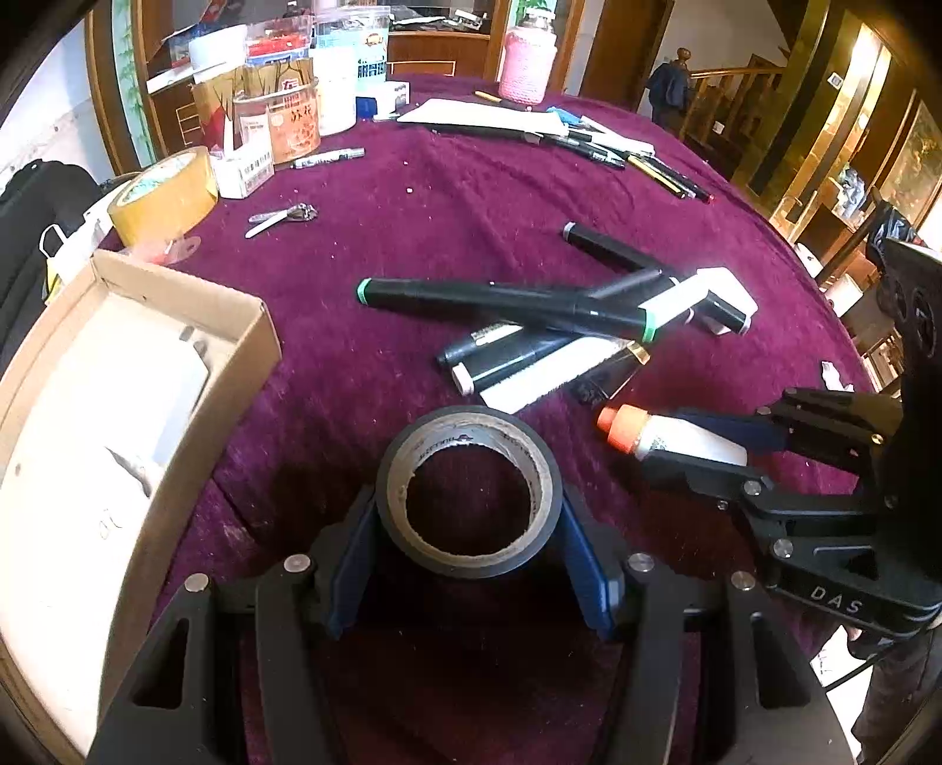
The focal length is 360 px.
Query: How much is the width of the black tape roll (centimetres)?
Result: 5.8 cm
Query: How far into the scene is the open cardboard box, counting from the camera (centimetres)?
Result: 12.5 cm
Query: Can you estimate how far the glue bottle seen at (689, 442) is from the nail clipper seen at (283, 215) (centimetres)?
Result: 28.2 cm
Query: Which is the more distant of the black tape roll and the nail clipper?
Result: the nail clipper
